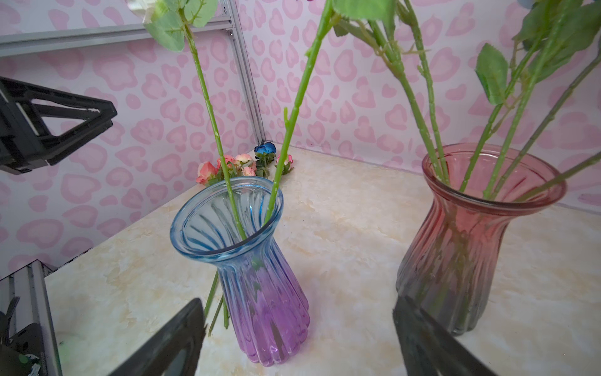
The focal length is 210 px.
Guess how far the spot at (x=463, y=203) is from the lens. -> It's roughly 0.170 metres from the lens.
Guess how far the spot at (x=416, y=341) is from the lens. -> It's roughly 0.079 metres from the lens.
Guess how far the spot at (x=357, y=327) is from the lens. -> It's roughly 0.302 metres from the lens.
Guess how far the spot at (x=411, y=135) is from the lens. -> It's roughly 0.556 metres from the lens.
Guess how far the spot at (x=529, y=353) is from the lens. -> It's roughly 0.254 metres from the lens.
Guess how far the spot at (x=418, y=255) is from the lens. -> It's roughly 0.258 metres from the lens.
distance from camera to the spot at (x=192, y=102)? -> Its depth is about 0.695 metres.
